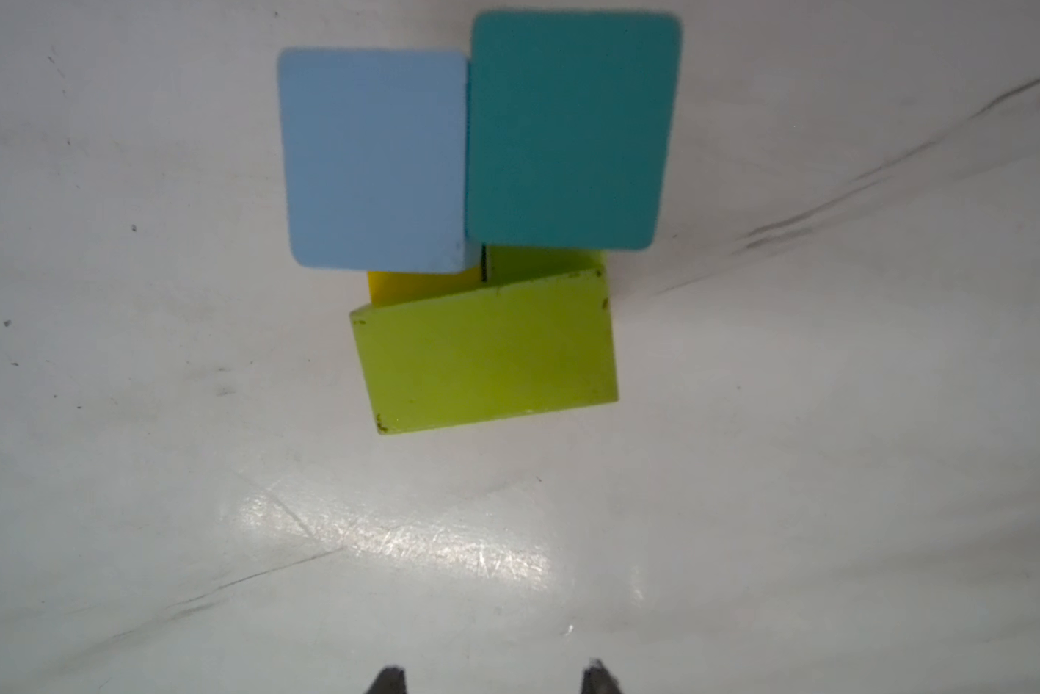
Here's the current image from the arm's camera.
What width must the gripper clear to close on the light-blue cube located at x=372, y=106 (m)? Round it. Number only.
0.03
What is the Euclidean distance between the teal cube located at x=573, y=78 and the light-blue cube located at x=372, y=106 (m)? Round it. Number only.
0.03
